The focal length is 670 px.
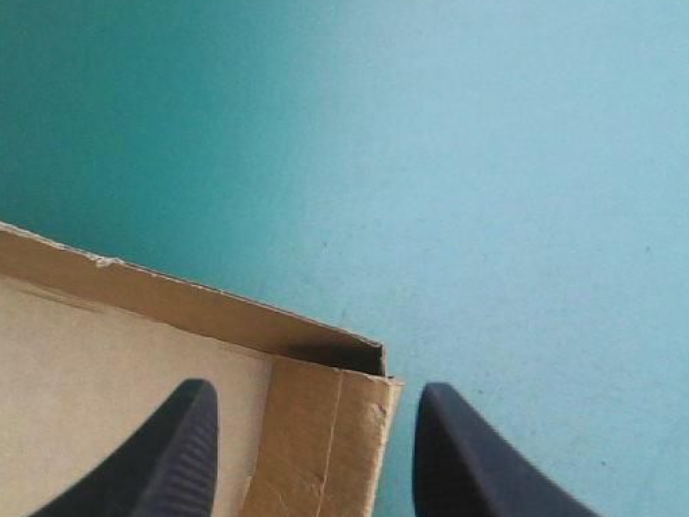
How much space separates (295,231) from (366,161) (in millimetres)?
57

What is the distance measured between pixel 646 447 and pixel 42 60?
390 mm

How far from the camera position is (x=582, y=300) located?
358 mm

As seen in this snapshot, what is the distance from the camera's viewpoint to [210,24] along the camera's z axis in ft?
1.285

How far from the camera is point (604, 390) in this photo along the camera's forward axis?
0.347 meters

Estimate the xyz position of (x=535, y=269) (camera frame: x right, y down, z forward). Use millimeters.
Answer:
(101, 6, 361)

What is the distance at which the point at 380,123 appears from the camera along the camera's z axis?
381 mm

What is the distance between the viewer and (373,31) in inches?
15.43

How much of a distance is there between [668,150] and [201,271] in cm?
26.1

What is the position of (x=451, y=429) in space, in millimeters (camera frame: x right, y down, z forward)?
(16, 25, 100)

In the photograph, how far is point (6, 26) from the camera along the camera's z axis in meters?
0.389

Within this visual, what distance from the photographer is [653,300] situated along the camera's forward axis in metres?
0.357

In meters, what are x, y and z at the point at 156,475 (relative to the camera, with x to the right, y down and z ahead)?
(-0.024, 0.028, 0.084)

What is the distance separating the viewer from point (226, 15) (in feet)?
1.290

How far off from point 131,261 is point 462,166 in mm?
190

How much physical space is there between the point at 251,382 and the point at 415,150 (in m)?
0.157

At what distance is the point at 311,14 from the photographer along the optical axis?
39.3 centimetres
